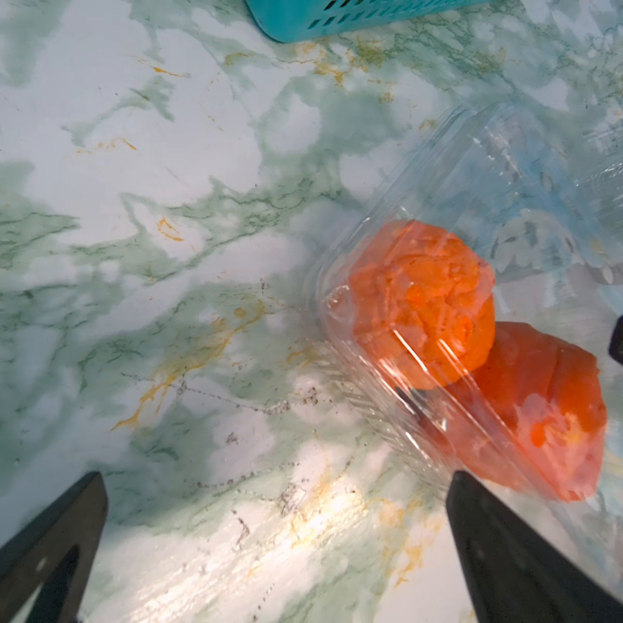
The approach-axis offset between the TCP and the container near (587, 461) is 3.5 centimetres.
The lateral shift required before the jaws line up with the container near (587, 461) is 12.8 centimetres right.
